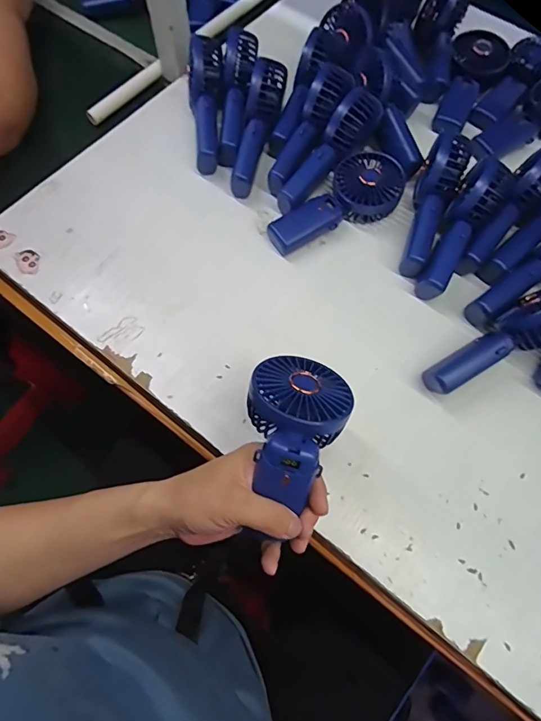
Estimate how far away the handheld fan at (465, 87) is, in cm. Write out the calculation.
Edge pixels: (482, 30), (455, 133)
True size ≈ 15.2 cm
Size in pixels = √((482 - 455)² + (133 - 30)²) = 106 px
Focal length ≈ 440 px
Depth = focal length · true size / size in pixels = 440 · 15.2 / 106 = 63.1 cm
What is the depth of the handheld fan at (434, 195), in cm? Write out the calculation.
Edge pixels: (458, 134), (399, 273)
True size ≈ 18.2 cm
Size in pixels = √((458 - 399)² + (273 - 134)²) = 151 px
Depth = focal length · true size / size in pixels = 440 · 18.2 / 151 = 53.0 cm
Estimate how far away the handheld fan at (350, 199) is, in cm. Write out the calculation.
Edge pixels: (281, 256), (393, 158)
True size ≈ 18.2 cm
Size in pixels = √((393 - 281)² + (256 - 158)²) = 149 px
Depth = focal length · true size / size in pixels = 440 · 18.2 / 149 = 53.7 cm
